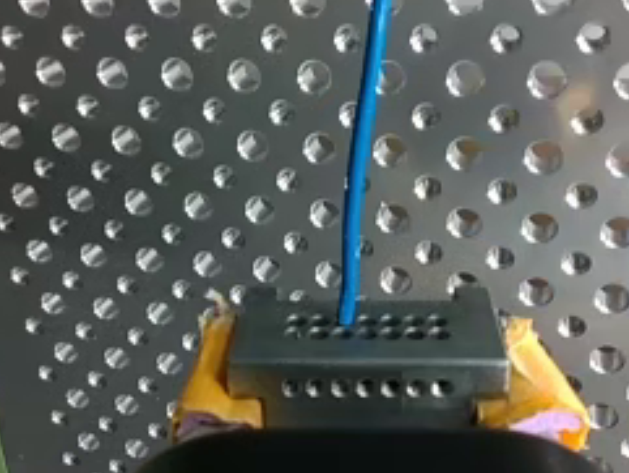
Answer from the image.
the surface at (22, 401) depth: 11.9 inches
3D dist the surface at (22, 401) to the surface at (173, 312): 3.3 inches
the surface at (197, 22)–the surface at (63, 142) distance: 2.4 inches
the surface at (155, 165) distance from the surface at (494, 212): 4.0 inches
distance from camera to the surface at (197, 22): 8.4 inches
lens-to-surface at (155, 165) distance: 9.3 inches
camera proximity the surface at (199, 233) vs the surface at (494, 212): the surface at (494, 212)
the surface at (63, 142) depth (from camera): 9.6 inches
